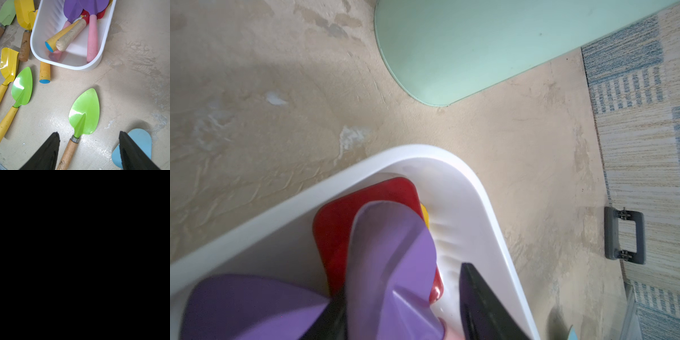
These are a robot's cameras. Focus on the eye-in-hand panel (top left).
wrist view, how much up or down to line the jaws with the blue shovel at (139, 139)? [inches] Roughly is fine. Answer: down by 4 inches
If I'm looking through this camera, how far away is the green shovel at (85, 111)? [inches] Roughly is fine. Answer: around 9 inches
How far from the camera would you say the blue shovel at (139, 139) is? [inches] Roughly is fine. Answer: around 7 inches
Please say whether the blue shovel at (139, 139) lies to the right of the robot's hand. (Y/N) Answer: Y
